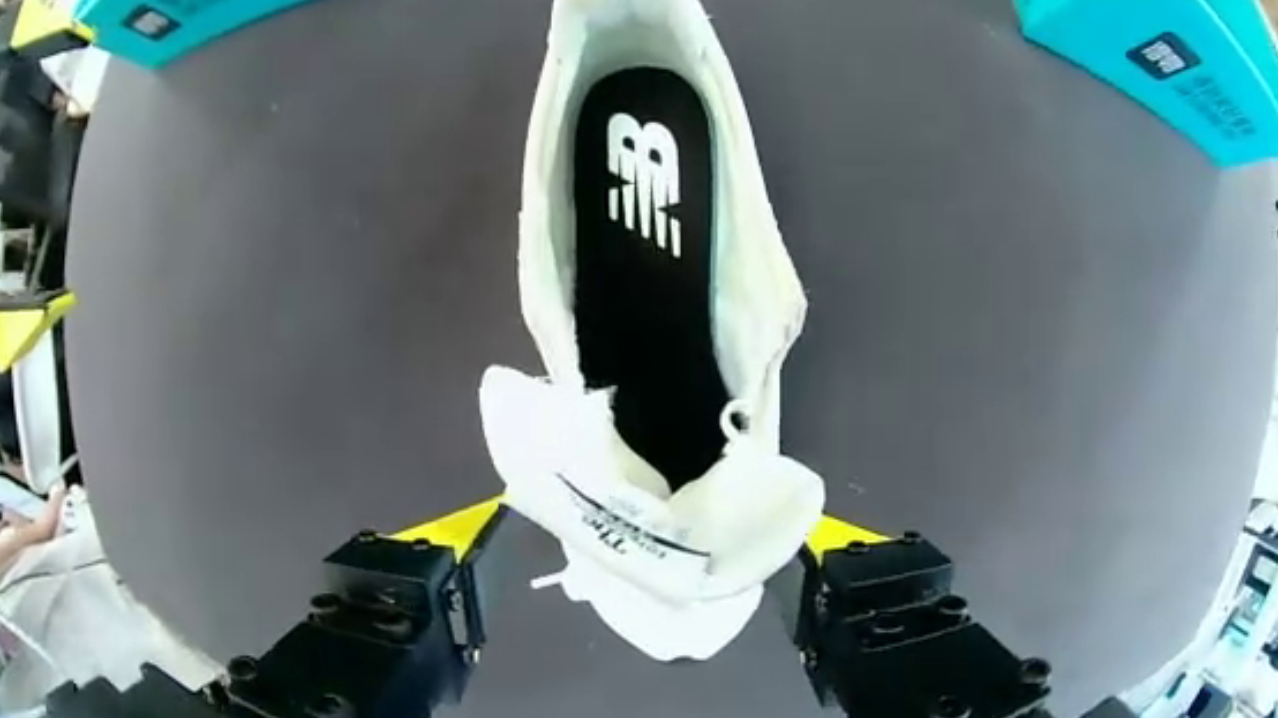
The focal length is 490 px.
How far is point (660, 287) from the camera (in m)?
0.197
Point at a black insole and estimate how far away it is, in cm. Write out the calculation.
Position in the image: (642, 135)
Edge pixels: (578, 281), (709, 274)
Span in pixels = √((709 - 578)² + (281 - 274)²) = 131 px
Physical span ≈ 5.4 cm
Depth = focal length · physical span / span in pixels = 490 · 5.4 / 131 = 20.2 cm
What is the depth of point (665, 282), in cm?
19.6
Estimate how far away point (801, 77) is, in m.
0.224
